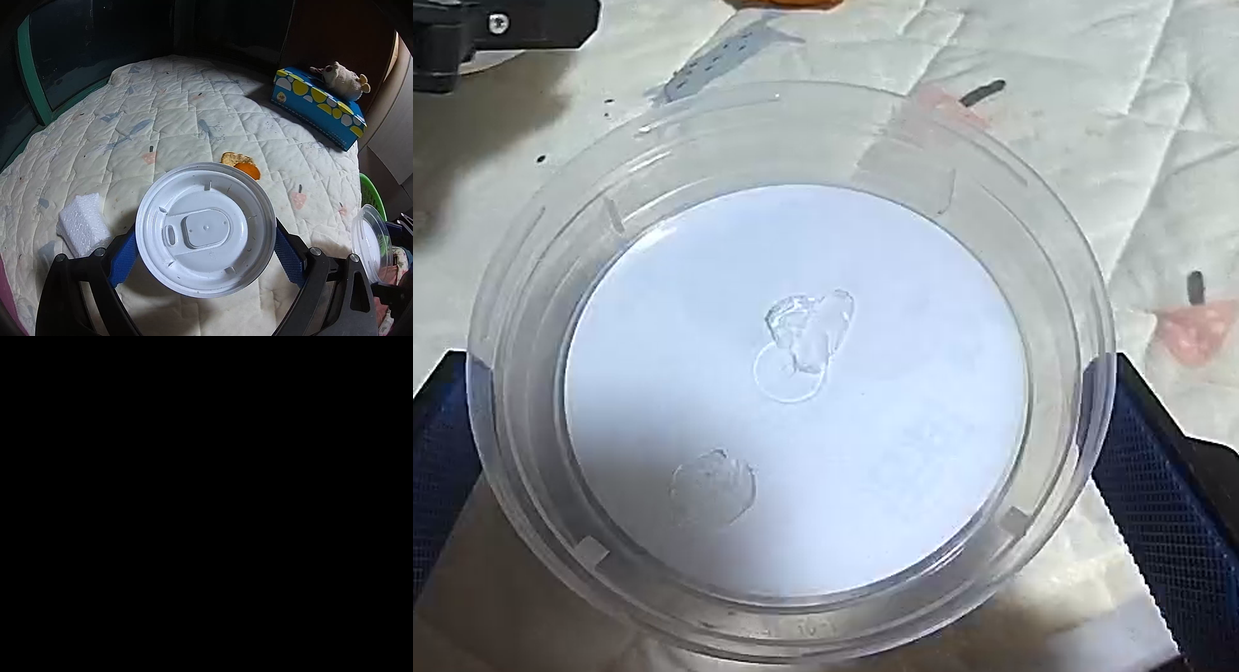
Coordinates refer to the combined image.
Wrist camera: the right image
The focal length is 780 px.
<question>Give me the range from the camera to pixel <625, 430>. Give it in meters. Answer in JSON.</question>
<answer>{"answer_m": 0.112}</answer>
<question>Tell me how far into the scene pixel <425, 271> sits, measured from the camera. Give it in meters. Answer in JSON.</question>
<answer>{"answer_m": 0.232}</answer>
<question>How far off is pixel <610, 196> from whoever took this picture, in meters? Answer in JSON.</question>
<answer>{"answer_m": 0.122}</answer>
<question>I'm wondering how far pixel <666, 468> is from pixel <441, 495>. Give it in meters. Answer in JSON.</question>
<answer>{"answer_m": 0.033}</answer>
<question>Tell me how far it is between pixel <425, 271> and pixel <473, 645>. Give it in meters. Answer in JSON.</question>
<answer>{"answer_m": 0.124}</answer>
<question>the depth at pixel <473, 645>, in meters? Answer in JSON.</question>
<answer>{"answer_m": 0.171}</answer>
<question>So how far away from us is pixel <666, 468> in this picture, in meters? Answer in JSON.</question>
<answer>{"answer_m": 0.111}</answer>
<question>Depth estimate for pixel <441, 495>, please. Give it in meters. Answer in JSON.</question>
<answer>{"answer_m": 0.099}</answer>
